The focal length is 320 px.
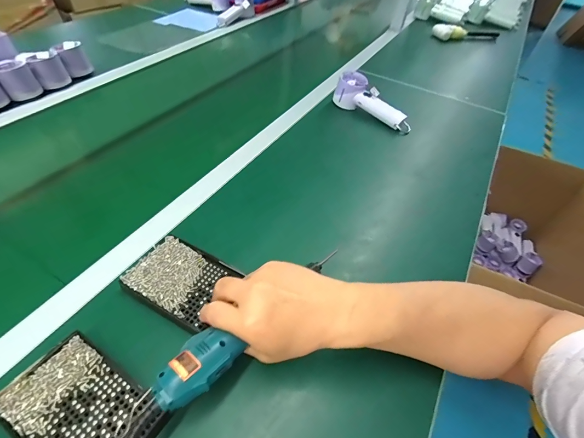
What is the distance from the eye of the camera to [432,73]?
1.197 metres

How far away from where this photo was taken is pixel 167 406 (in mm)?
252

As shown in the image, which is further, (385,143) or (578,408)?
(385,143)

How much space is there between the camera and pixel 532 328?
0.339m

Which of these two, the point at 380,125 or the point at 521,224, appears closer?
the point at 380,125

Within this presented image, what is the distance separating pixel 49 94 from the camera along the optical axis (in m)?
0.694

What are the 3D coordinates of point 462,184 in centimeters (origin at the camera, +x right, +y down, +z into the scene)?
(31.2, -6.3, 58.6)

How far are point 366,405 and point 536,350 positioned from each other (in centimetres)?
18.8

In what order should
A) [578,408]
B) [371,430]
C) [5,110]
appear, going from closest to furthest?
[578,408] < [371,430] < [5,110]

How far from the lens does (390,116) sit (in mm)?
695

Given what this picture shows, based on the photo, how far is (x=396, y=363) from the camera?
0.335 m

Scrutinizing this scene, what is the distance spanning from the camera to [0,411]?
0.937 feet

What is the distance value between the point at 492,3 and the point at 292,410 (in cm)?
185.3

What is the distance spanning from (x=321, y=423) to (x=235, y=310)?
0.468 ft

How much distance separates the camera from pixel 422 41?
1.168m

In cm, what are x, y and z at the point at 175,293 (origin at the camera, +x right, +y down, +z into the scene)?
(-14.0, 8.9, 38.1)

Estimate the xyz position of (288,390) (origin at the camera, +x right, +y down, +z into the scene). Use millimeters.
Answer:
(-3, 174, 323)

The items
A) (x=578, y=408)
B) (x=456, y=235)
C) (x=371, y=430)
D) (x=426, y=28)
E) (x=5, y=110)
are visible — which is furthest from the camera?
(x=426, y=28)

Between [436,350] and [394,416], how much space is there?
0.260ft

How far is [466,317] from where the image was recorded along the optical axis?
33.4 cm

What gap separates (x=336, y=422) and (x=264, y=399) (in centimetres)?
7.4

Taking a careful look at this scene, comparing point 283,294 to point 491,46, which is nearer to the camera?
point 283,294

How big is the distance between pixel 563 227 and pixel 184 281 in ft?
4.771
